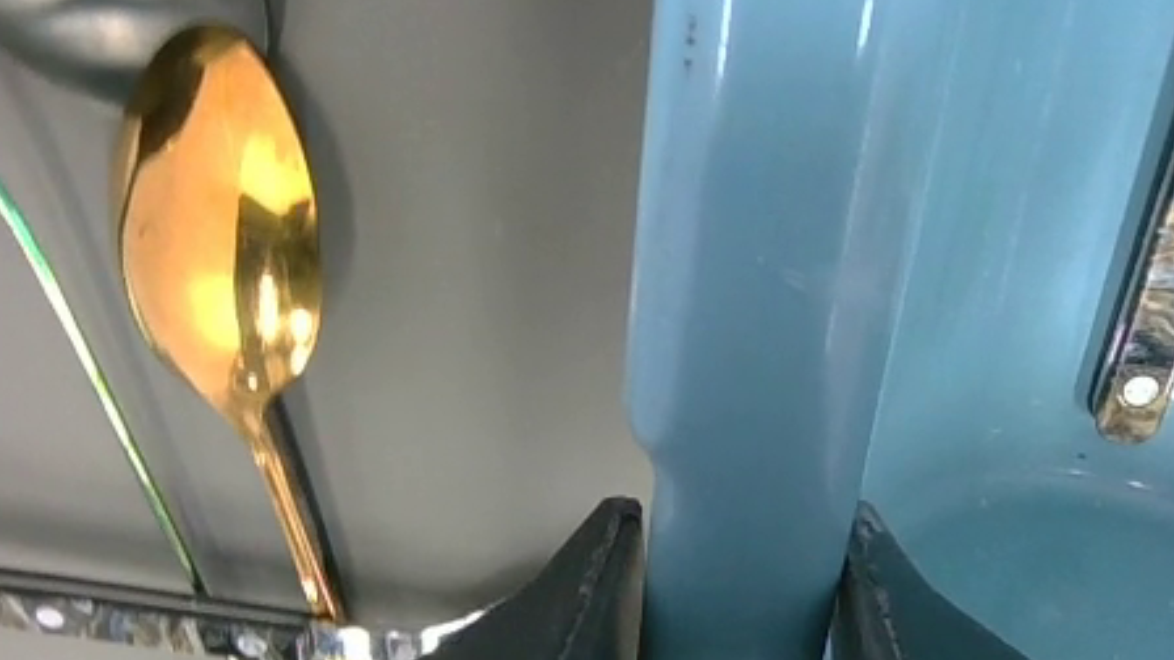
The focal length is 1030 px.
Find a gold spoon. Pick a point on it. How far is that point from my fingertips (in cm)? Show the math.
Where the fingertips would meet: at (735, 526), depth ≈ 14.9 cm
Gold spoon: at (210, 189), depth ≈ 18.1 cm
Ahead = object depth − fingertip depth = 18.1 − 14.9 = 3.2 cm
Right of the fingertips ≈ -9.3 cm
Down from the fingertips ≈ -5.6 cm
Total distance = √(ahead² + right² + down²) = √(3.2² + (-9.3)² + (-5.6)²) = 11.3 cm
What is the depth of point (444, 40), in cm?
17.7
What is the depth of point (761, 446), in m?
0.102
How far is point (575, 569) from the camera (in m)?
0.115
